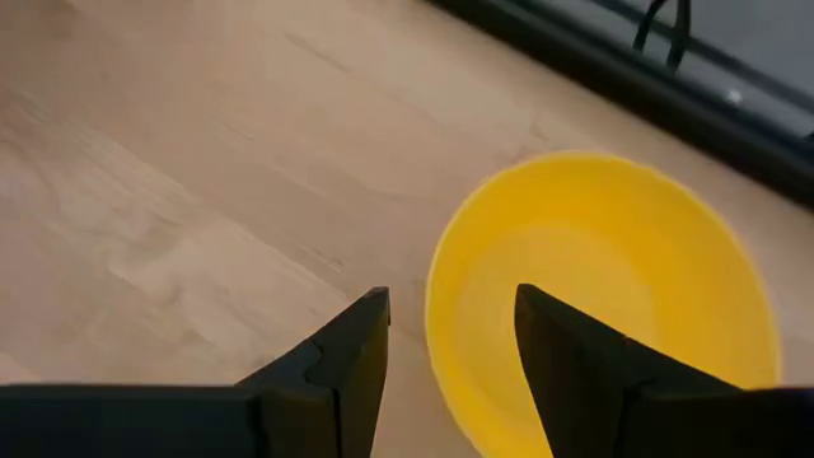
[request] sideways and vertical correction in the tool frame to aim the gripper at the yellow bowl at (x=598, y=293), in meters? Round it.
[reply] 0.08 m to the right; 0.04 m down
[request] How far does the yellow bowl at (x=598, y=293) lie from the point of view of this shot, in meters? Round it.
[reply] Roughly 0.19 m
